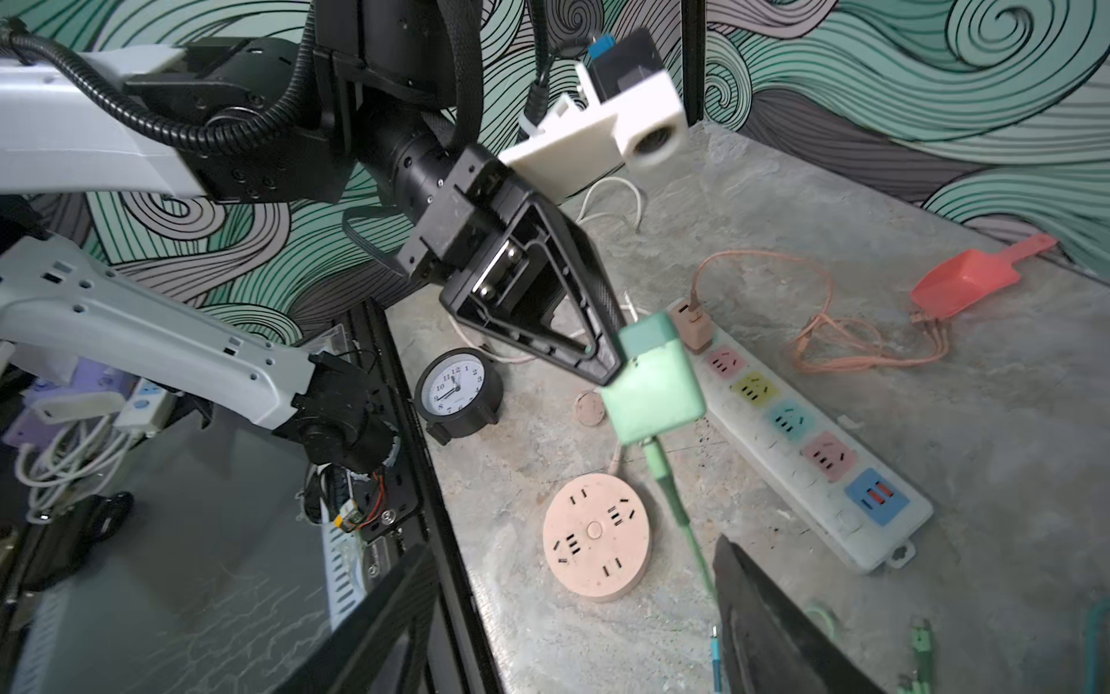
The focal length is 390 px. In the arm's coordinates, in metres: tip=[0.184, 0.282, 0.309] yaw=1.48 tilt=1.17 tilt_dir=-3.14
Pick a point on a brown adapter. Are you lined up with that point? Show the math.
Brown adapter: at (693, 324)
Where the gripper would land if lowered straight down: (651, 651)
Gap right in the image ≈ 0.085 m
Gap up in the image ≈ 0.253 m
Image right, in the arm's axes = (cos(yaw), sin(yaw)) = (cos(1.48), sin(1.48)) = (0.091, 0.996)
Image up, in the arm's axes = (-sin(yaw), cos(yaw)) = (-0.996, 0.091)
Move = gap right × image right + gap up × image up = 0.085 × (0.091, 0.996) + 0.253 × (-0.996, 0.091) = (-0.244, 0.108) m
Goal = tip + move = (0.184, 0.282) + (-0.244, 0.108) = (-0.060, 0.390) m
Distance to move = √((-0.244)² + 0.108²) = 0.267 m
Lined up (within 0.02 m)? 0.267 ≥ 0.02, so no
